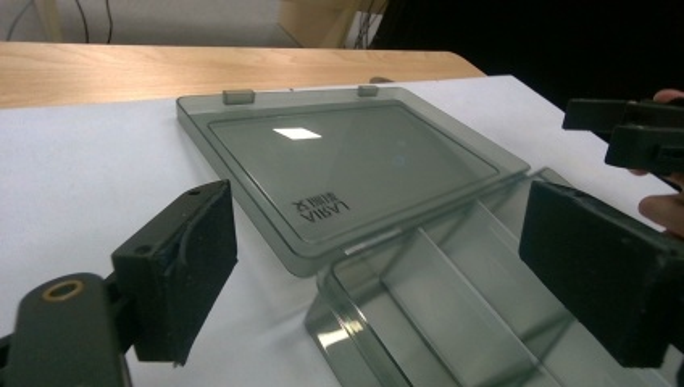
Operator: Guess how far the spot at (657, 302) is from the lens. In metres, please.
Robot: 0.063 metres
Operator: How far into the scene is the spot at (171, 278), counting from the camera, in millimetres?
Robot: 67 millimetres
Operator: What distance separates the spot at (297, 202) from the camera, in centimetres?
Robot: 19.1 centimetres
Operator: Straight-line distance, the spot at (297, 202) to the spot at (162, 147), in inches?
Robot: 3.1 inches
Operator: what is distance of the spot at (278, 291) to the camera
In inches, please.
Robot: 6.0 inches
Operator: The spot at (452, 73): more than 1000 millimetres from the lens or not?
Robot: no
